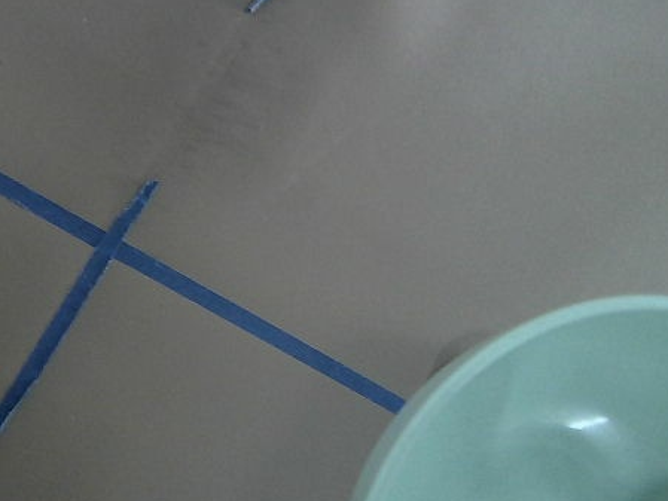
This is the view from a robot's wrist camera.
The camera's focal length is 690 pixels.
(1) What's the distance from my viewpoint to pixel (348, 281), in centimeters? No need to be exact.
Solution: ~39 centimeters.
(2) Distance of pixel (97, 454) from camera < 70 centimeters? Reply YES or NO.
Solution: YES.
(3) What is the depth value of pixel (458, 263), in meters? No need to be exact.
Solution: ~0.41 meters.
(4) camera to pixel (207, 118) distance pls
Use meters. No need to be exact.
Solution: ~0.36 meters.
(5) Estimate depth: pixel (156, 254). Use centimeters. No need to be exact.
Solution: ~36 centimeters.
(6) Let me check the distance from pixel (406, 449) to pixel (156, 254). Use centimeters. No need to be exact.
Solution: ~21 centimeters.
